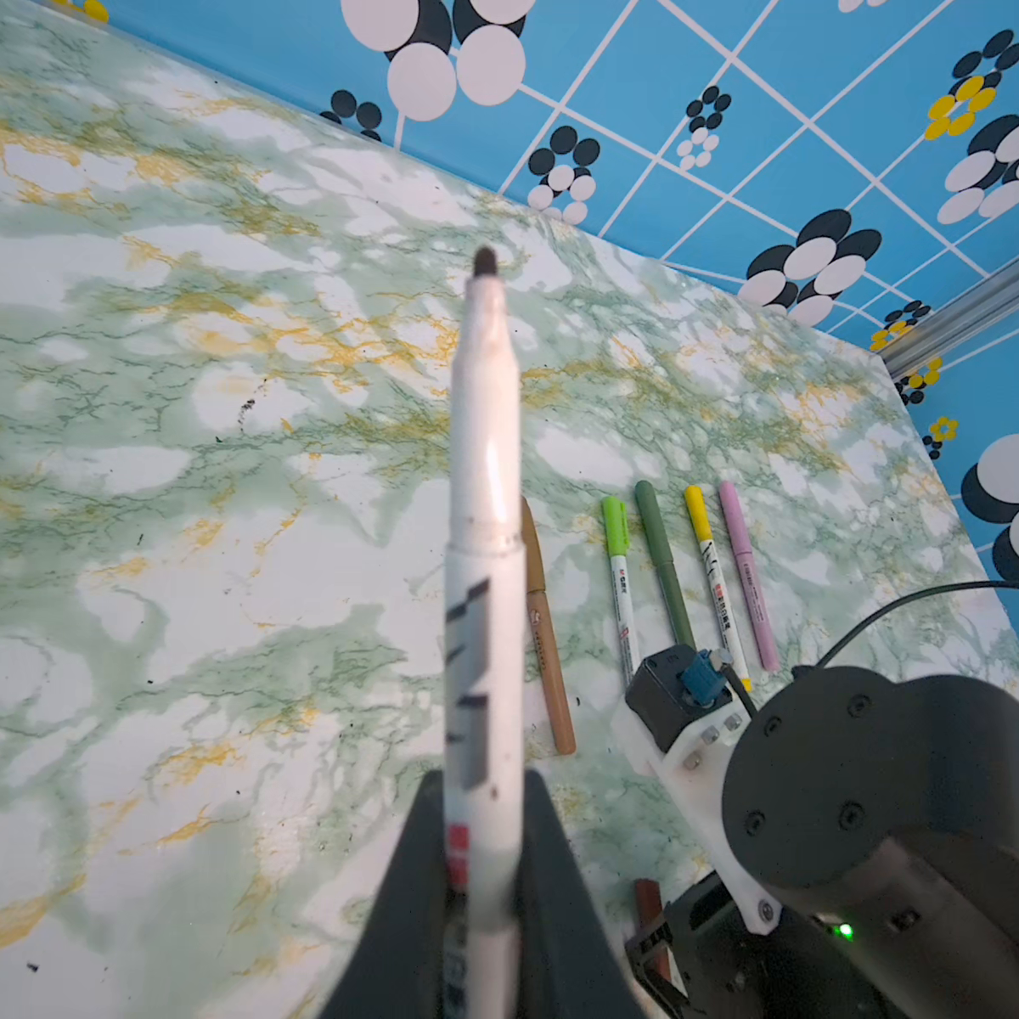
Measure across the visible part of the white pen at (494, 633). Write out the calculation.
Physical span: about 1.0 cm
Endpoints: (445, 633), (524, 633)
Span in the image = 524 - 445 = 79 px
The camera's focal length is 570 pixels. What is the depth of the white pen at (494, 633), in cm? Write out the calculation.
Depth = focal length * physical span / span in the image = 570 * 1.0 / 79 = 7.2 cm
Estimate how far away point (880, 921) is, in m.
0.12
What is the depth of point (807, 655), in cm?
43.2
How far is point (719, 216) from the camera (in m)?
0.60
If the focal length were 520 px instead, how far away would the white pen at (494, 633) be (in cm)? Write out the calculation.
Depth = focal length * physical span / span in the image = 520 * 1.0 / 79 = 6.6 cm
